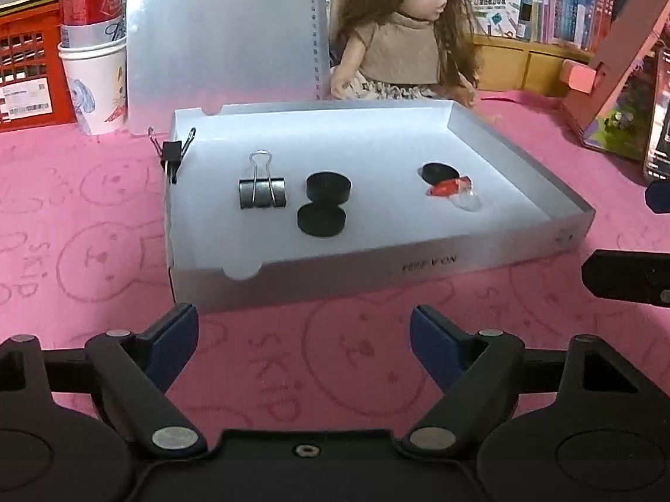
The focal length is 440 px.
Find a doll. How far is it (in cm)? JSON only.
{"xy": [405, 31], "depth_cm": 46.9}
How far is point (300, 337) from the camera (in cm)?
22.7
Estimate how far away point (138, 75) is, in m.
0.415
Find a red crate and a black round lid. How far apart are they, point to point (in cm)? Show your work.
Red crate: at (9, 49), depth ≈ 39.7 cm
Black round lid: at (320, 220), depth ≈ 30.8 cm
Offset in the image plane ≈ 39.7 cm
Depth offset = 39.7 - 30.8 = 8.9 cm
Straight-line distance = √(offset in the image plane² + depth offset²) = √(39.7² + 8.9²) = 40.7 cm
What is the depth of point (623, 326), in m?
0.235
